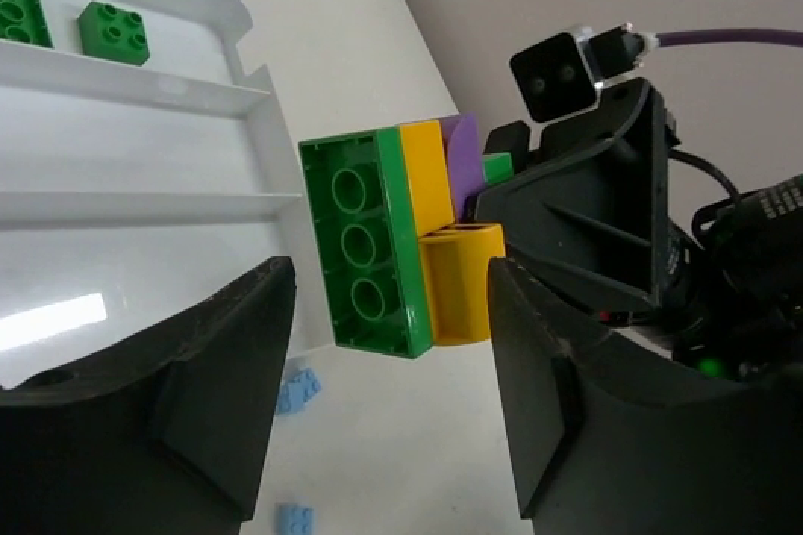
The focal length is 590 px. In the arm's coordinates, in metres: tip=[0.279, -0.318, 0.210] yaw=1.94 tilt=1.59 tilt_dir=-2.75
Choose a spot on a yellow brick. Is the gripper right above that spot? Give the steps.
Yellow brick: pixel (423, 146)
Where the gripper would land: (60, 454)
Gap right in the picture ≈ 0.001 m
Gap up in the picture ≈ 0.038 m
Picture right, in the arm's axes = (cos(yaw), sin(yaw)) = (cos(1.94), sin(1.94)) = (-0.361, 0.933)
Picture up, in the arm's axes = (-sin(yaw), cos(yaw)) = (-0.933, -0.361)
Move = gap right * picture right + gap up * picture up = 0.001 * (-0.361, 0.933) + 0.038 * (-0.933, -0.361) = (-0.036, -0.013) m
Goal = tip + move = (0.279, -0.318) + (-0.036, -0.013) = (0.243, -0.331) m
Distance to move = sqrt((-0.036)^2 + (-0.013)^2) = 0.038 m
Lined up (within 0.02 m)? 0.038 >= 0.02, so no
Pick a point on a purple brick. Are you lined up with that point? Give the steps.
Purple brick: pixel (464, 153)
Where the gripper would land: (60, 454)
Gap right in the picture ≈ 0.020 m
Gap up in the picture ≈ 0.049 m
Picture right, in the arm's axes = (cos(yaw), sin(yaw)) = (cos(1.94), sin(1.94)) = (-0.361, 0.933)
Picture up, in the arm's axes = (-sin(yaw), cos(yaw)) = (-0.933, -0.361)
Move = gap right * picture right + gap up * picture up = 0.020 * (-0.361, 0.933) + 0.049 * (-0.933, -0.361) = (-0.053, 0.001) m
Goal = tip + move = (0.279, -0.318) + (-0.053, 0.001) = (0.226, -0.317) m
Distance to move = sqrt((-0.053)^2 + 0.001^2) = 0.053 m
Lined up (within 0.02 m)? 0.053 >= 0.02, so no
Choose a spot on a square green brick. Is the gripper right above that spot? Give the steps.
Square green brick: pixel (112, 32)
Where the gripper would land: (60, 454)
Gap right in the picture ≈ -0.065 m (as if seen from straight overhead; perspective puts the point's pixel right of the landing spot)
Gap up in the picture ≈ 0.222 m
Picture right, in the arm's axes = (cos(yaw), sin(yaw)) = (cos(1.94), sin(1.94)) = (-0.361, 0.933)
Picture up, in the arm's axes = (-sin(yaw), cos(yaw)) = (-0.933, -0.361)
Move = gap right * picture right + gap up * picture up = -0.065 * (-0.361, 0.933) + 0.222 * (-0.933, -0.361) = (-0.184, -0.141) m
Goal = tip + move = (0.279, -0.318) + (-0.184, -0.141) = (0.095, -0.459) m
Distance to move = sqrt((-0.184)^2 + (-0.141)^2) = 0.232 m
Lined up (within 0.02 m)? 0.232 >= 0.02, so no
